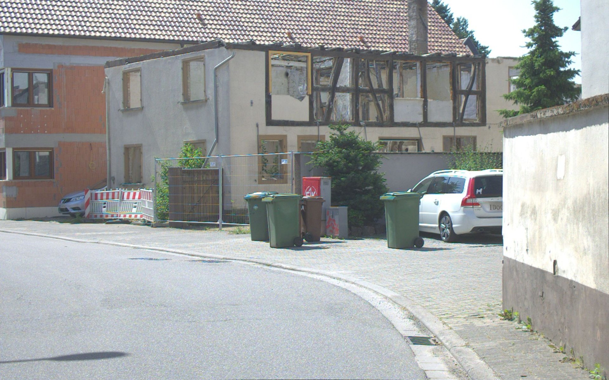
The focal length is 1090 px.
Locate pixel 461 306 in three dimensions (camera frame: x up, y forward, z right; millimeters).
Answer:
(-1348, 12237, 1784)

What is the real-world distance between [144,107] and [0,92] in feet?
30.0

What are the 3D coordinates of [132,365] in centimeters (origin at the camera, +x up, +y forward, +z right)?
(-139, 847, -132)

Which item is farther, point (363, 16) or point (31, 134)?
point (363, 16)

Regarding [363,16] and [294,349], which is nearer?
[294,349]

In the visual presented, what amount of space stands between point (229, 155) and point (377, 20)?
23.0 meters

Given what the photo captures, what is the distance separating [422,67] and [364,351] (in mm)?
31347

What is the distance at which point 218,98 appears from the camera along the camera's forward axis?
32.7 m

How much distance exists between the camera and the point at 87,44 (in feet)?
138

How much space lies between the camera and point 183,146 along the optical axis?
3451 cm

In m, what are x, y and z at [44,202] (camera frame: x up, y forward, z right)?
(-0.62, 41.33, -9.81)

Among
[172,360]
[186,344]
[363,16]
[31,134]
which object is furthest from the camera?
[363,16]

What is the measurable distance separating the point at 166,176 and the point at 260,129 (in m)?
3.09

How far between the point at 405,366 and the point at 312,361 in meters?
0.76

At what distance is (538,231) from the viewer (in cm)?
971

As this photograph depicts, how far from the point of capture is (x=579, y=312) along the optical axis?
328 inches

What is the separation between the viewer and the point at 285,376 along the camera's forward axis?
825cm

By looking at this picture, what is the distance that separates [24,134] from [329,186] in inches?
778

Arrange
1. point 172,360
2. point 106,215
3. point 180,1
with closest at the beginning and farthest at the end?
point 172,360, point 106,215, point 180,1

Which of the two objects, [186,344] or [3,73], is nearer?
[186,344]

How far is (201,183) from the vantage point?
103 ft

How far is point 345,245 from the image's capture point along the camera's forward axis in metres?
21.9

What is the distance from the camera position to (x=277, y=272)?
55.9 ft
